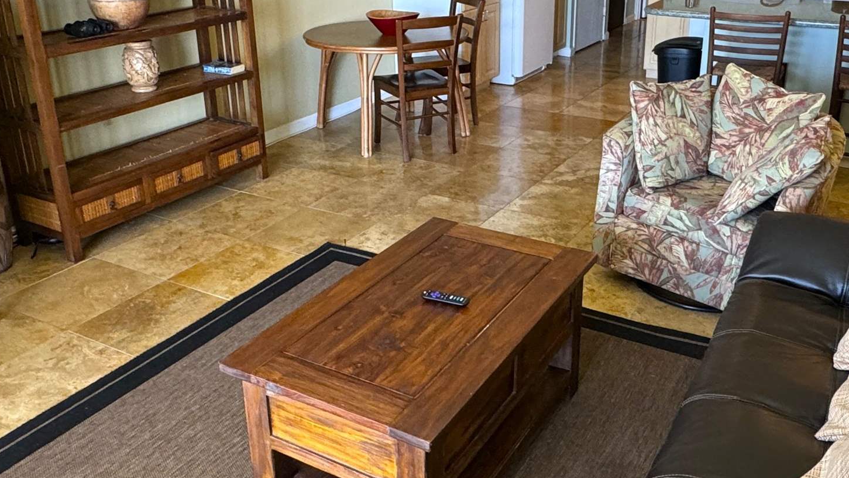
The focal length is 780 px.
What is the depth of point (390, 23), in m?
4.863
